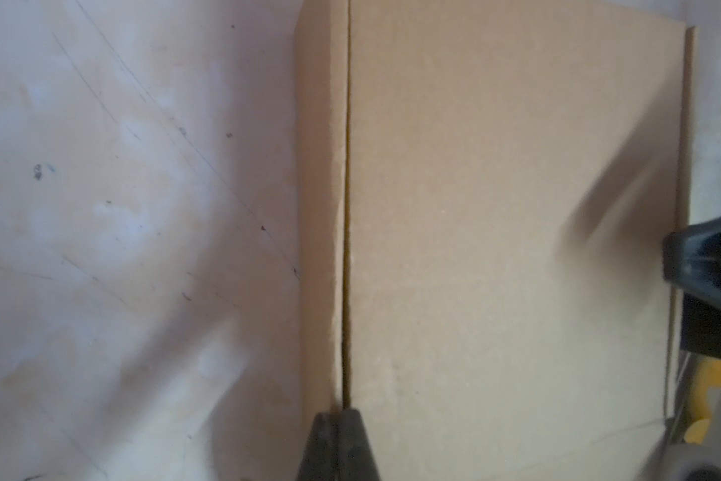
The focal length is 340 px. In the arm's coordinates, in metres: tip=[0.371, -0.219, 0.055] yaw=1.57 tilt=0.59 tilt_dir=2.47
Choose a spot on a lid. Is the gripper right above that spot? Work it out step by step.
Lid: pixel (505, 213)
Spot straight below the gripper: (287, 370)
Offset right in the picture ≈ 0.055 m
Offset up in the picture ≈ 0.059 m
Picture right, in the arm's axes = (cos(yaw), sin(yaw)) = (cos(1.57), sin(1.57)) = (0.001, 1.000)
Picture up, in the arm's axes = (-sin(yaw), cos(yaw)) = (-1.000, 0.001)
Move = offset right × picture right + offset up × picture up = 0.055 × (0.001, 1.000) + 0.059 × (-1.000, 0.001) = (-0.059, 0.055) m
Goal = tip + move = (0.371, -0.219) + (-0.059, 0.055) = (0.312, -0.164) m
Length of the move = √((-0.059)² + 0.055²) = 0.081 m
Lined up (within 0.02 m)? 0.081 ≥ 0.02, so no
